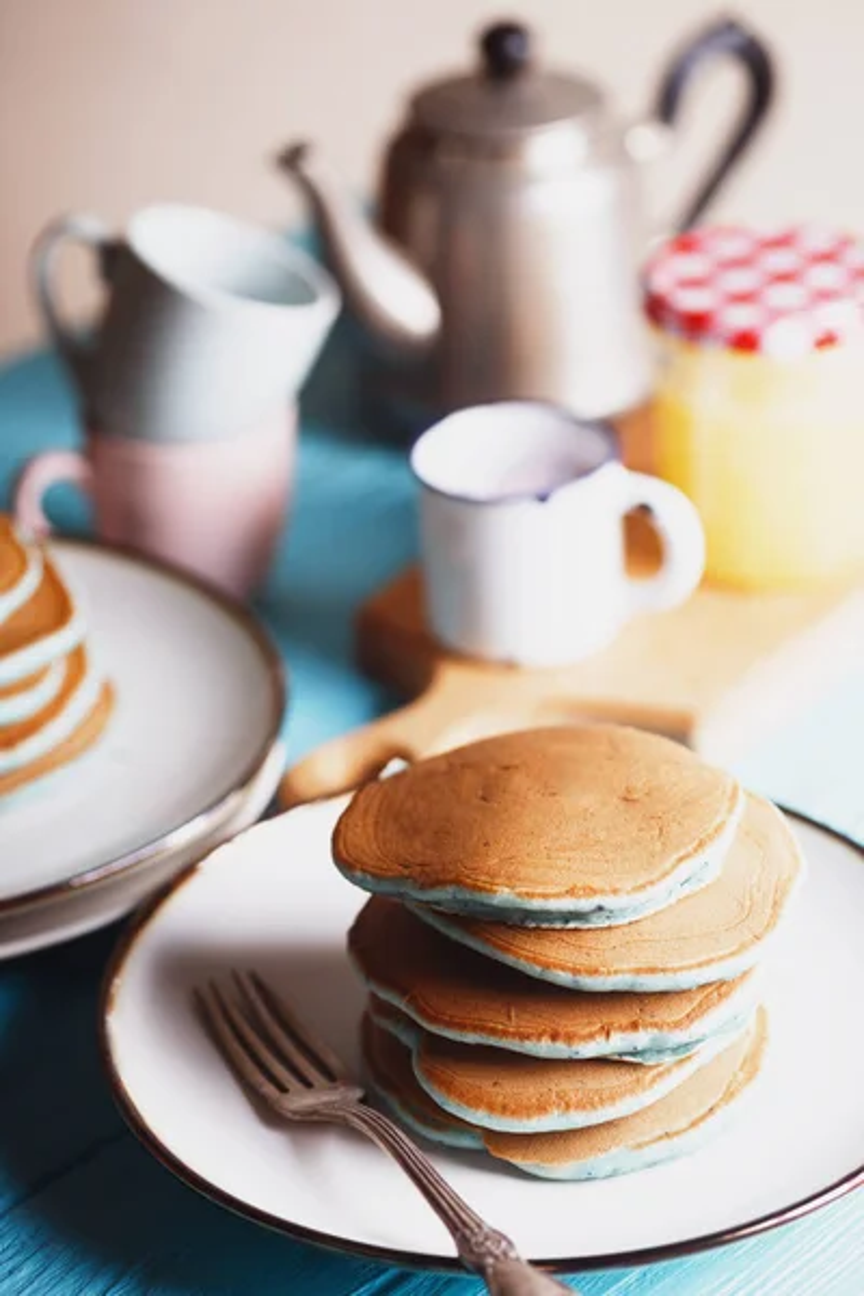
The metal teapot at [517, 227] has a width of 182 mm.
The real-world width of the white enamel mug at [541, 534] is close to 87 mm.
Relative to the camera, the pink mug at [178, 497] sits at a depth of 986 mm.
